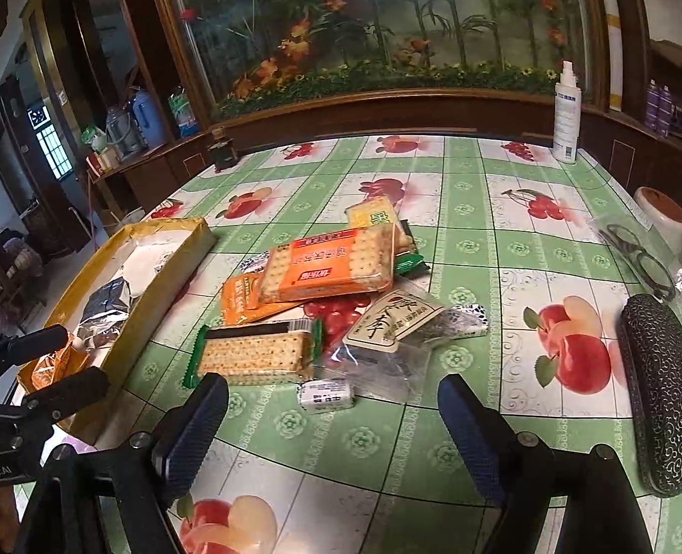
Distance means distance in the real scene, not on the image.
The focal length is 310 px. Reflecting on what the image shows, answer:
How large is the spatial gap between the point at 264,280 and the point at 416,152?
0.346 meters

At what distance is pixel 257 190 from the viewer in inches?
18.54

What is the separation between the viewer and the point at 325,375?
0.625 feet

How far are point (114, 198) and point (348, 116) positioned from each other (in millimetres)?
1705

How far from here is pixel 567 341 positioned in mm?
178

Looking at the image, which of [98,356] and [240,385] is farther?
[98,356]

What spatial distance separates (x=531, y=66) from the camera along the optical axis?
81.3 centimetres

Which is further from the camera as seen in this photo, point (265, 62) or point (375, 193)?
point (265, 62)

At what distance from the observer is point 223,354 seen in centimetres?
21.0

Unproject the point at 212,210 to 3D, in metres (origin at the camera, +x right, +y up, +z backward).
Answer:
(-0.205, 0.109, -0.454)

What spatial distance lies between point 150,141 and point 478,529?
1915 mm

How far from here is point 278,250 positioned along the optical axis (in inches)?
10.54

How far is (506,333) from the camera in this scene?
19.8 cm

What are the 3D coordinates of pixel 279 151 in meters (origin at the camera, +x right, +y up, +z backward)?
(-0.126, 0.263, -0.593)

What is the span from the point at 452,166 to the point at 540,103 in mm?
887

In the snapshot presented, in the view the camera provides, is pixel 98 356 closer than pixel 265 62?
Yes

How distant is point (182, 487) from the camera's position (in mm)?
61

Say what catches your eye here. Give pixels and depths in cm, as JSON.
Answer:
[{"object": "yellow box", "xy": [164, 269], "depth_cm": 28.0}, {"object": "table", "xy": [463, 229], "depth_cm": 29.6}]
